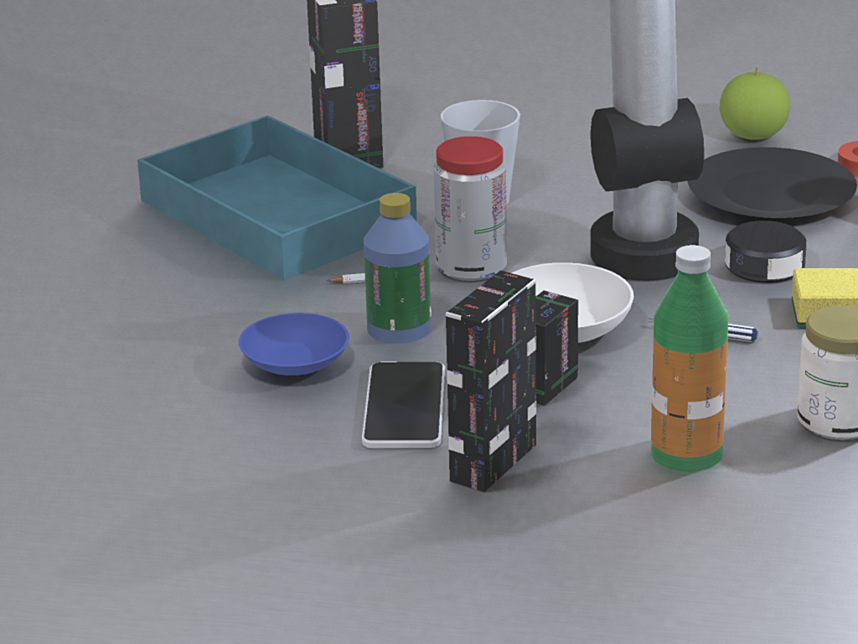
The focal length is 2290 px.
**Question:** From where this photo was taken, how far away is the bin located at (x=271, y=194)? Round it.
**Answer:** about 9ft

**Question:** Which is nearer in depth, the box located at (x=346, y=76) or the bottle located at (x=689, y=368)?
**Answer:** the bottle

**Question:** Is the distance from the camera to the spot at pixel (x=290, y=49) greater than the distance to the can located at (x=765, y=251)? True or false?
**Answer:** true

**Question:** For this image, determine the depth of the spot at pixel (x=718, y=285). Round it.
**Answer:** about 8ft

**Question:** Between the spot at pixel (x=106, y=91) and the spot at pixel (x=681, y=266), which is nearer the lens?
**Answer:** the spot at pixel (x=681, y=266)

